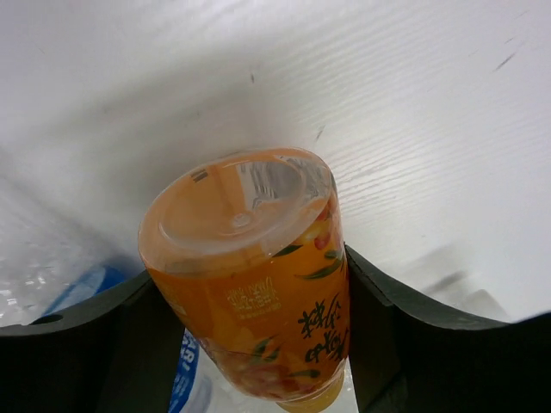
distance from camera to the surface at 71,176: 161 mm.
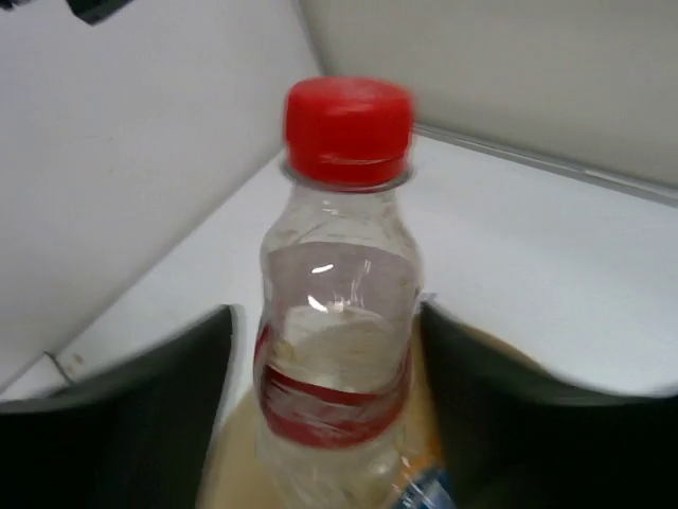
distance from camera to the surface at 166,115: 689 mm.
